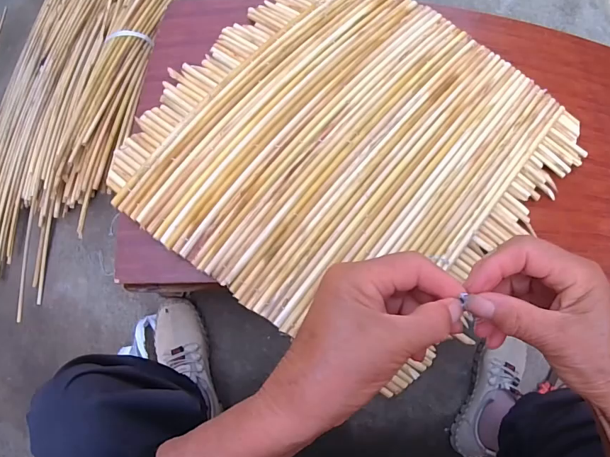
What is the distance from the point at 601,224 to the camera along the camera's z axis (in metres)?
0.530

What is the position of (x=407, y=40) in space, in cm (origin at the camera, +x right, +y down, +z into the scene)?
(13.2, -27.1, 56.7)

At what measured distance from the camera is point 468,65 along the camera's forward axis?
1.825 ft

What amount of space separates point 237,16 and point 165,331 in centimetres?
48.7

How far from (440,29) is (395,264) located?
495 millimetres

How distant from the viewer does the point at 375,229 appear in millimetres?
505

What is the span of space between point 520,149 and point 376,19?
277mm

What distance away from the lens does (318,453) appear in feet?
2.105

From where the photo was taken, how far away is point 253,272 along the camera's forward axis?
0.493m

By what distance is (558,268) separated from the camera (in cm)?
20.4

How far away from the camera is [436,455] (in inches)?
24.64

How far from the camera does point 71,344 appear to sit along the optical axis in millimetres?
694

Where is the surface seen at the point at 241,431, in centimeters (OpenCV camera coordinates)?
(-3.5, 10.0, 20.0)

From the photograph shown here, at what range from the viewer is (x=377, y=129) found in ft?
1.753

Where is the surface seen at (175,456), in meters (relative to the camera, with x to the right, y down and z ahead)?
(-0.075, 0.119, 0.206)

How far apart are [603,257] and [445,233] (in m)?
0.261
